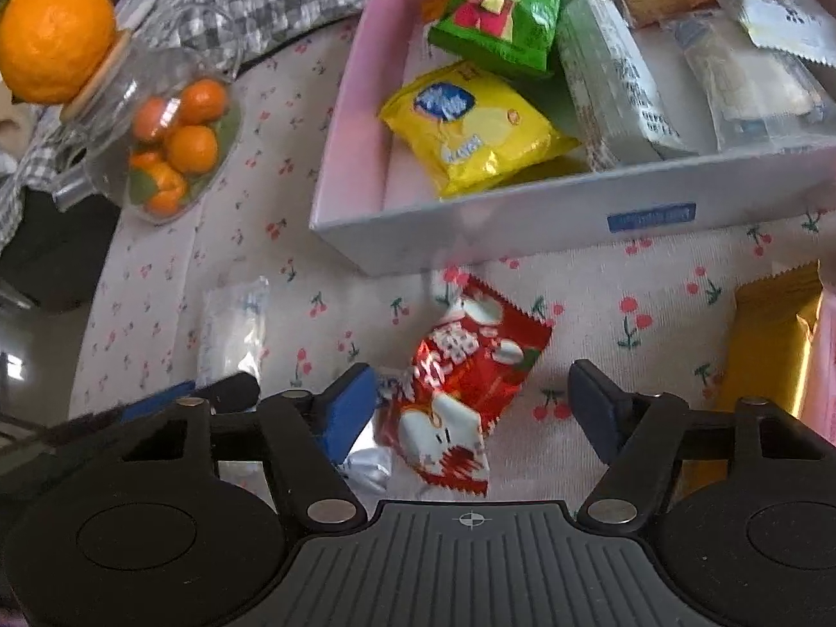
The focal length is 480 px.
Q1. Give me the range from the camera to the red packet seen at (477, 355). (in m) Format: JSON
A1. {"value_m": 0.156}

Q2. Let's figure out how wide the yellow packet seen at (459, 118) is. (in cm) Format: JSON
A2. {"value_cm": 5.3}

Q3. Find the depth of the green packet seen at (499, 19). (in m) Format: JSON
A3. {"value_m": 0.189}

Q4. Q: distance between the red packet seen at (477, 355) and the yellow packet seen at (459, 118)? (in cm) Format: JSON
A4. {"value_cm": 10.4}

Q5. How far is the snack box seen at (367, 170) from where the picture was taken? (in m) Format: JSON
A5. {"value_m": 0.219}

